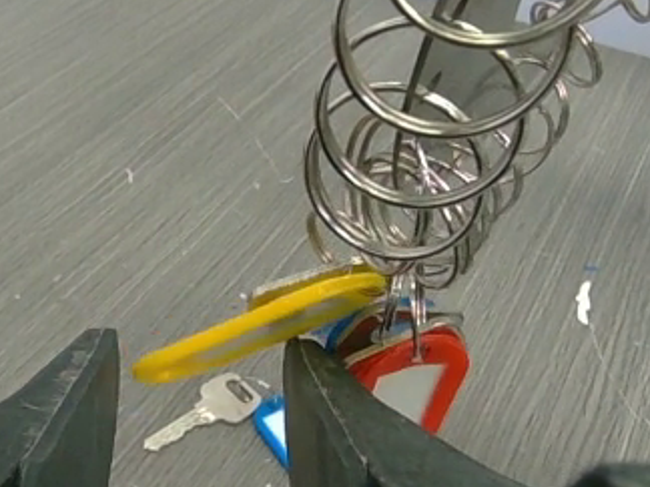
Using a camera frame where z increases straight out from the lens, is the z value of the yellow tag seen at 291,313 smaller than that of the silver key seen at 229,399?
Yes
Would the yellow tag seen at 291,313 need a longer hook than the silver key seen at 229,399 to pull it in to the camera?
No
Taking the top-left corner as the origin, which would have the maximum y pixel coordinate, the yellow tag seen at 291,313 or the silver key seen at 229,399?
The silver key
